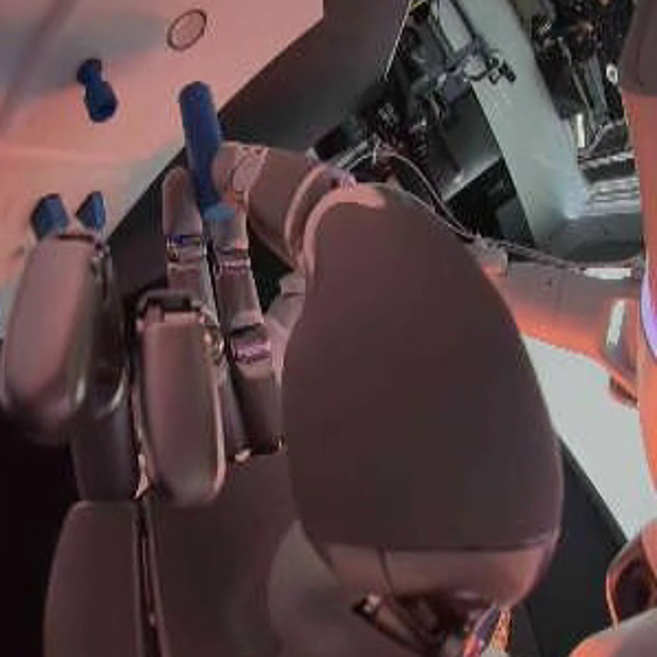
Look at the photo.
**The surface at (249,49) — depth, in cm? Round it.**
16 cm or so.

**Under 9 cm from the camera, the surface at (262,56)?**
No

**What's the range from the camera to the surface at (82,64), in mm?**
Roughly 72 mm.

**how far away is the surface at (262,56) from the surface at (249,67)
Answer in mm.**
Close to 12 mm.

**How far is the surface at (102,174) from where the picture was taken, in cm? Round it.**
That's 15 cm.

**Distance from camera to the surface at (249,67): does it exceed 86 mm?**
Yes

